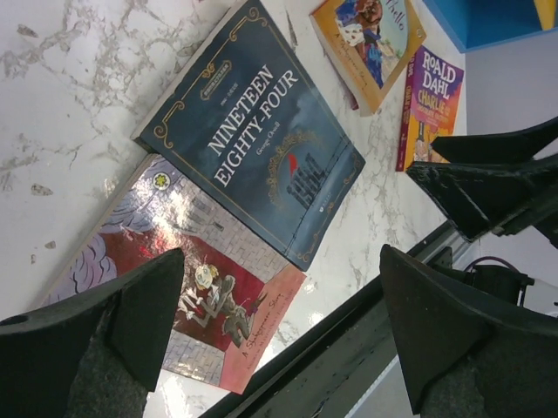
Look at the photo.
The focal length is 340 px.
Q1. Camera distance of the spot at [49, 319]? Tell me briefly.
A1. Around 2.9 in.

Q2. Where along the depth axis is the spot at [420, 96], counting from the camera? Tell me briefly.
A2. 20.3 in, roughly.

Q3. What's the camera's distance to the spot at [354, 50]? Tell me briefly.
A3. Estimated at 15.3 in.

Q4. Can you tell how much farther the camera is from the spot at [418, 216] than from the spot at [538, 224]? Tell me briefly.
A4. I'd say 11.8 in.

Q5. distance from the spot at [418, 216] to the spot at [420, 96]? Tell me briefly.
A5. Best guess: 7.7 in.

